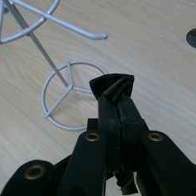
### When you look at this picture and think about how far things are from the camera, which would you say is nearer, the surface at x=37, y=51 or the surface at x=151, y=88?
The surface at x=151, y=88

### From this vantage point, how far off is the surface at x=185, y=42? Round it. Don't use digits.
Thirty-four centimetres

### The surface at x=40, y=36 is how far from the camera? Round it. Don't use digits.
Forty centimetres

### Is the surface at x=76, y=48 out past 25 centimetres from the camera? (Y/N)
Y

### Which is the closer of the two, the surface at x=109, y=47 or the surface at x=90, y=180?
The surface at x=90, y=180

### Compute the norm of the vector from the surface at x=185, y=42 to the surface at x=40, y=36. Round it. Don't use digits.
Thirty-one centimetres

### Estimate the true distance between the surface at x=90, y=180 and the surface at x=37, y=51. Round it. Don't use digits.
Thirty-eight centimetres

